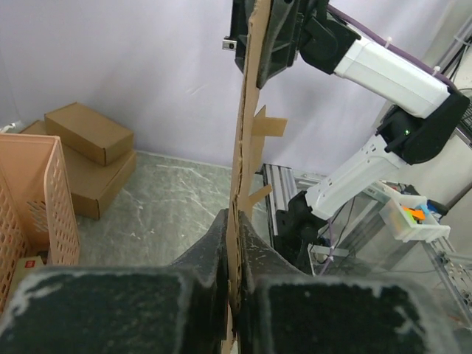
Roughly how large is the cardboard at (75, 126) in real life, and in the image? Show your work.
Physical span ≈ 19.6 cm
Edge pixels: (49, 112), (125, 153)
Span in the image = √((125 − 49)² + (153 − 112)²) = 86 px
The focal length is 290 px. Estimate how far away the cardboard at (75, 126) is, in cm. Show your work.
Depth = focal length × physical span ÷ span in the image = 290 × 19.6 ÷ 86 = 66.1 cm
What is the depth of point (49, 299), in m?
0.039
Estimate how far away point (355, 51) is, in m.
0.369
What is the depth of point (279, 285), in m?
0.039
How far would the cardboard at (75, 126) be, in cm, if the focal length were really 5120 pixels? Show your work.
Depth = focal length × physical span ÷ span in the image = 5120 × 19.6 ÷ 86 = 1166.9 cm
